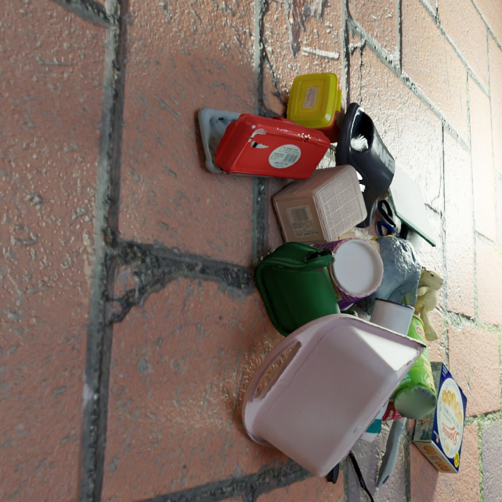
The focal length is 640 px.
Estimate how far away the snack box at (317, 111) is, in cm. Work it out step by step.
Edges: (331, 72), (331, 142)
True span ≈ 10.5 cm
Apparent span = 142 - 72 = 70 px
Depth = focal length * true span / apparent span = 640 * 10.5 / 70 = 96.0 cm
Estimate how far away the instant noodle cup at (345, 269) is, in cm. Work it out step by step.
Edges: (318, 244), (345, 310)
True span ≈ 10.2 cm
Apparent span = sqrt((345 - 318)^2 + (310 - 244)^2) = 71 px
Depth = focal length * true span / apparent span = 640 * 10.2 / 71 = 91.9 cm
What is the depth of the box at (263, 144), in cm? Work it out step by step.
Edges: (198, 125), (330, 145)
True span ≈ 17.4 cm
Apparent span = sqrt((330 - 198)^2 + (145 - 125)^2) = 134 px
Depth = focal length * true span / apparent span = 640 * 17.4 / 134 = 83.1 cm
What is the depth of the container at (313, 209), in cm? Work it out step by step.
Edges: (276, 217), (363, 196)
True span ≈ 12.9 cm
Apparent span = sqrt((363 - 276)^2 + (217 - 196)^2) = 89 px
Depth = focal length * true span / apparent span = 640 * 12.9 / 89 = 92.8 cm
